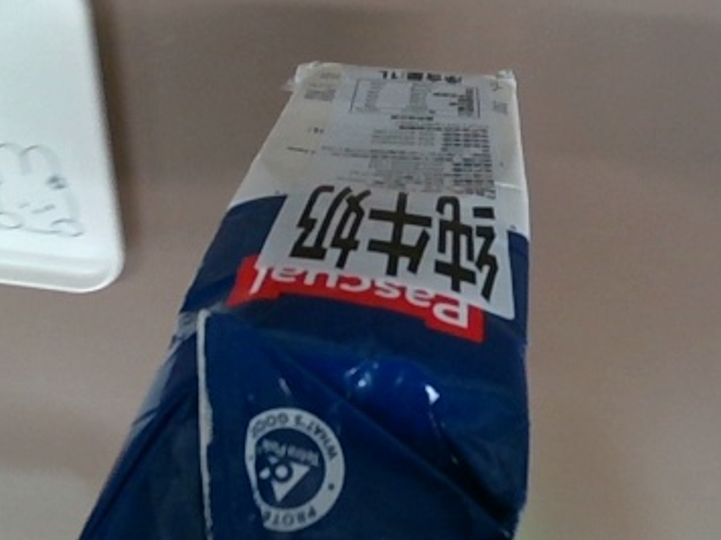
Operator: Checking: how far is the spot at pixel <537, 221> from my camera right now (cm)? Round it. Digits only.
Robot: 45
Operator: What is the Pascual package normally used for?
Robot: It is used for storing and pouring milk.
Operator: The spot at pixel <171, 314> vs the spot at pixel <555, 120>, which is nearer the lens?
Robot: spot at pixel <555, 120>
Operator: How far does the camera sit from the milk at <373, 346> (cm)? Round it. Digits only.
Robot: 13
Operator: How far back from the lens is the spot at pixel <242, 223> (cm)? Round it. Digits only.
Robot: 17
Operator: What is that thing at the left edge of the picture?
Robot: It is a flat white item with a rounded corner and a simple line drawing that looks like a bunny.
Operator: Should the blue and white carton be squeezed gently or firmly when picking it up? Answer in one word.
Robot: Gently
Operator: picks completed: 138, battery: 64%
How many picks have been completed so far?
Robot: 138 picks
